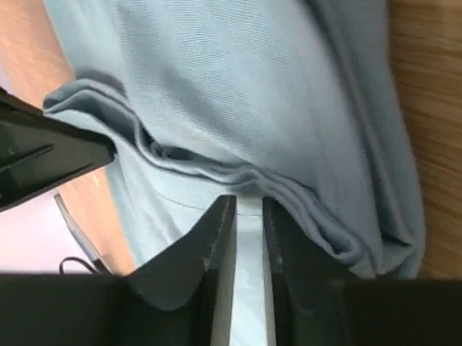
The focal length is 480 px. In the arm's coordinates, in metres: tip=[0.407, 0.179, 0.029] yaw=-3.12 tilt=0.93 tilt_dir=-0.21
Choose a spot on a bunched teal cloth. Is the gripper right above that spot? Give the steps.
Bunched teal cloth: pixel (218, 15)
Where the gripper would land: (252, 202)
Offset right in the image ≈ -0.019 m
Offset up in the image ≈ 0.054 m
Image right, in the arm's axes = (cos(yaw), sin(yaw)) = (cos(-3.12), sin(-3.12)) = (-1.000, -0.022)
Image up, in the arm's axes = (-sin(yaw), cos(yaw)) = (0.022, -1.000)
Move = offset right × image right + offset up × image up = -0.019 × (-1.000, -0.022) + 0.054 × (0.022, -1.000) = (0.020, -0.054) m
Goal = tip + move = (0.407, 0.179) + (0.020, -0.054) = (0.427, 0.125) m
Length of the move = √(0.020² + (-0.054)²) = 0.058 m
Lined up (within 0.02 m)? 0.058 ≥ 0.02, so no
